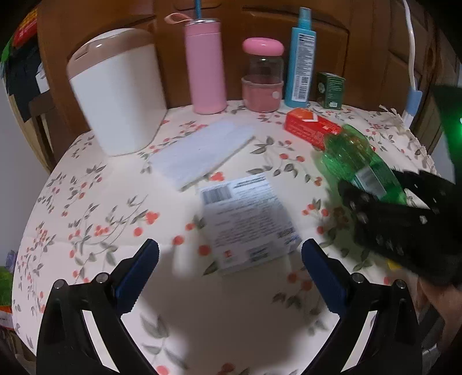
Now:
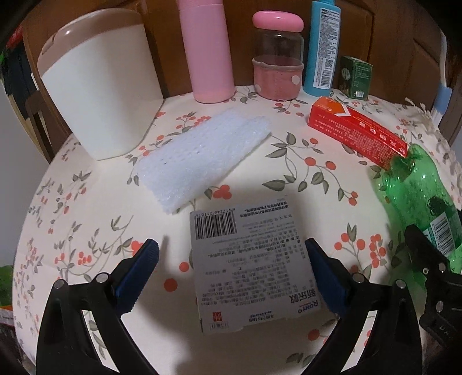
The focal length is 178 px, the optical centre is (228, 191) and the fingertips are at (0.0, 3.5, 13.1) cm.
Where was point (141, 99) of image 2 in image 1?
[151, 108]
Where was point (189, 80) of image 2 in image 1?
[189, 94]
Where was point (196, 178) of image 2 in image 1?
[198, 167]
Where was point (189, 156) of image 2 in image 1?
[192, 152]
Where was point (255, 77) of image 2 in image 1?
[244, 93]
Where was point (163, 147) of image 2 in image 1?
[170, 146]
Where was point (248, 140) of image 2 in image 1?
[237, 141]
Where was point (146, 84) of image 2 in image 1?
[155, 96]
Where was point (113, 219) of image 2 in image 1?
[129, 199]
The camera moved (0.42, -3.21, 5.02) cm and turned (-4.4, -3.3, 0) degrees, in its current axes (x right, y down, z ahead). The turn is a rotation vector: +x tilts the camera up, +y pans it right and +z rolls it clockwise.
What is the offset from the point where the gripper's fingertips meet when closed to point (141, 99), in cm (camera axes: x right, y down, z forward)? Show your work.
In image 1: (151, 108)
Lens distortion: too large to triangulate
Estimated depth: about 18.7 cm
Right of the camera: about -11.1 cm
Down from the camera: about -11.8 cm
From the fingertips = (right, down, depth) - fingertips = (-11.1, -11.8, 18.7) - (0.0, 3.5, 13.1) = (-11.1, -15.3, 5.6) cm
Would the fingertips close on that exact spot? no
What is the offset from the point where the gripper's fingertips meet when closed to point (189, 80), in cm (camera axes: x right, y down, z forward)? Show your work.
In image 1: (189, 94)
Lens distortion: too large to triangulate
Estimated depth: about 24.8 cm
Right of the camera: about -6.4 cm
Down from the camera: about -18.5 cm
From the fingertips = (right, down, depth) - fingertips = (-6.4, -18.5, 24.8) - (0.0, 3.5, 13.1) = (-6.4, -22.0, 11.7) cm
Would the fingertips close on that exact spot? no
